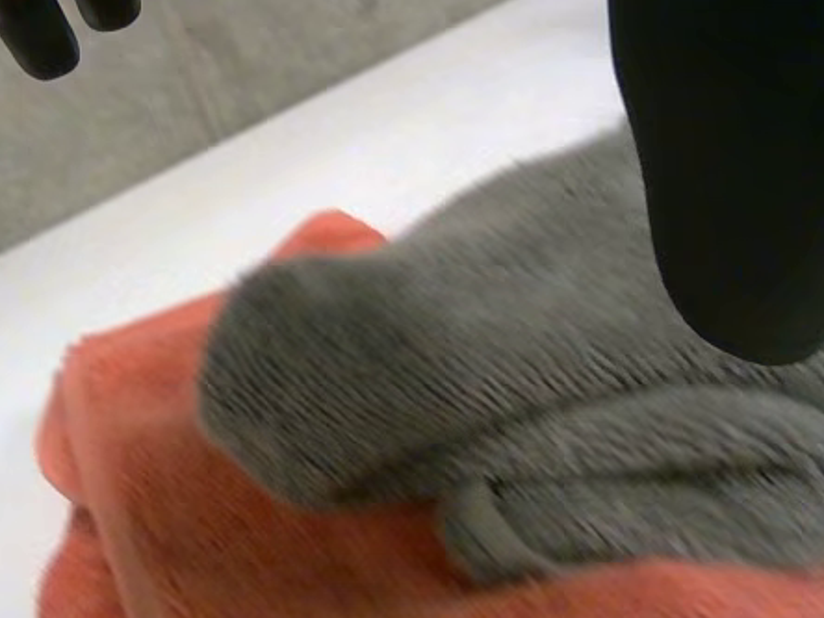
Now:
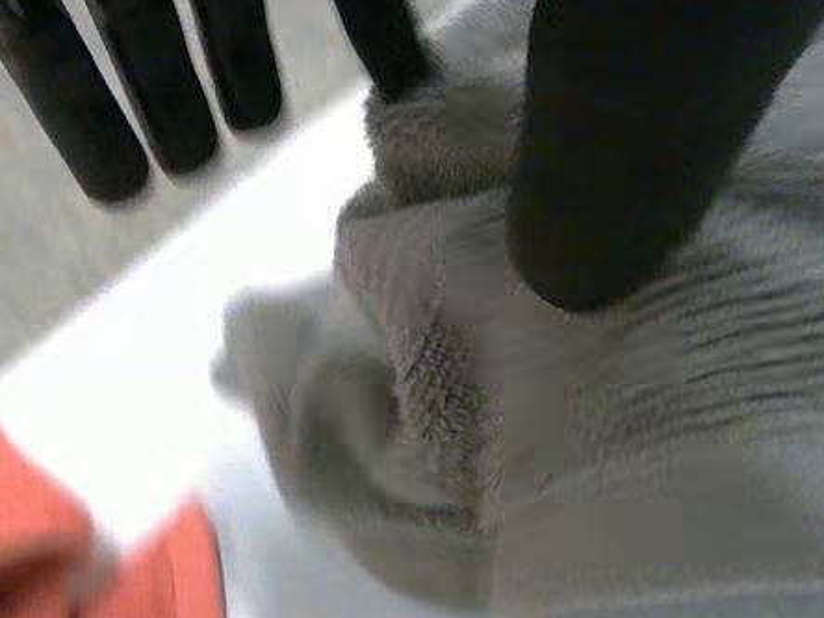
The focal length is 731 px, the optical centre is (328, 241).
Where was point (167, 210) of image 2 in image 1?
out of view
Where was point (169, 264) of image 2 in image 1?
out of view
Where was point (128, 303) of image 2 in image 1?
out of view
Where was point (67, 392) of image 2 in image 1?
out of view
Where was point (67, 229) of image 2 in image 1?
out of view
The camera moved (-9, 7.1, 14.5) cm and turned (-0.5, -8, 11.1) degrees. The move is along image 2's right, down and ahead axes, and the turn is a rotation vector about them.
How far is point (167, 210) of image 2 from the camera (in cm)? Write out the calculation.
In image 1: out of view, so can't triangulate
Estimated depth ≈ 57.8 cm
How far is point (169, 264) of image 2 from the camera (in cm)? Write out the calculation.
In image 1: out of view, so can't triangulate
Estimated depth ≈ 53.0 cm
